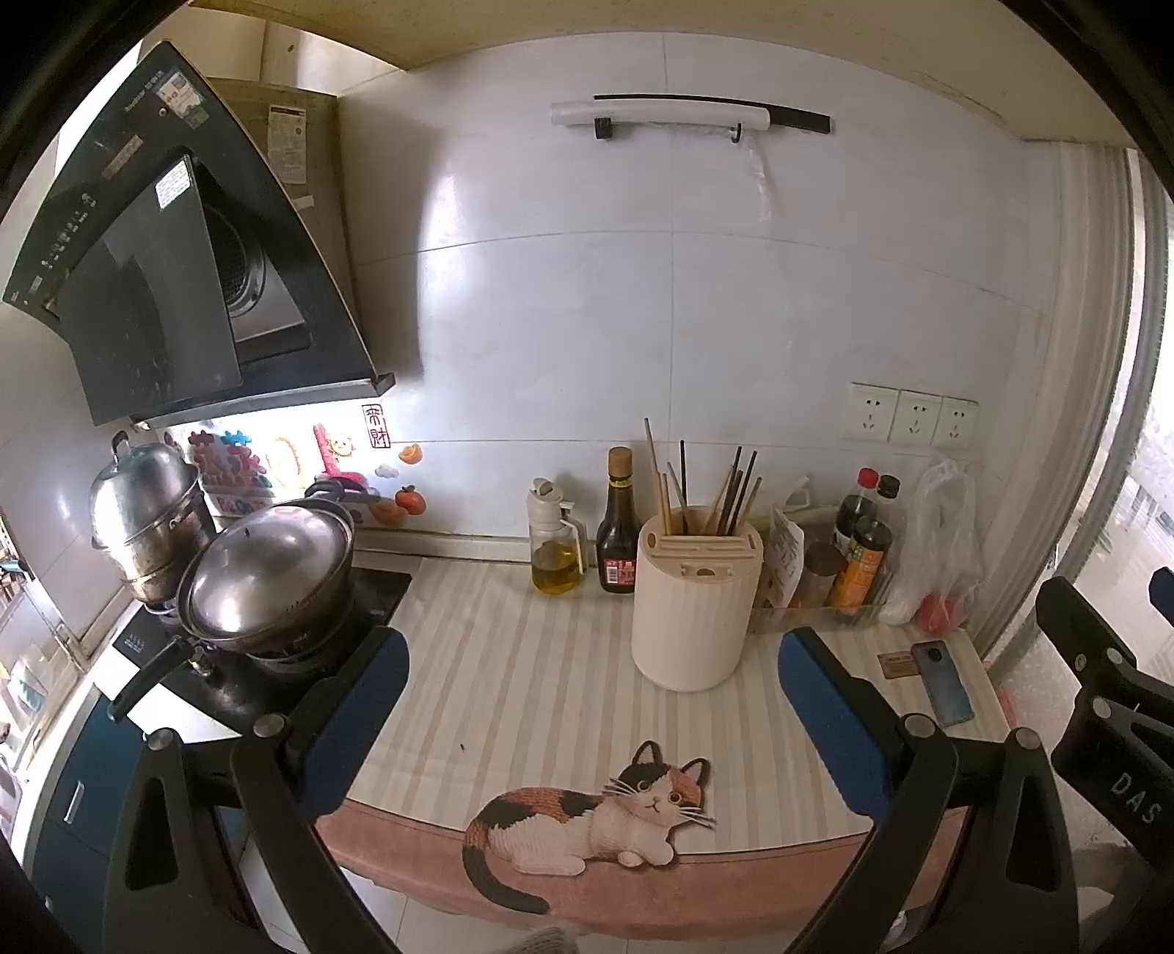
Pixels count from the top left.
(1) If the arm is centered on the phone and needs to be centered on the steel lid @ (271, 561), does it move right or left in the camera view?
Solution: Left
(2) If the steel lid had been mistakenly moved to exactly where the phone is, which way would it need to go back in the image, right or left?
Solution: Left
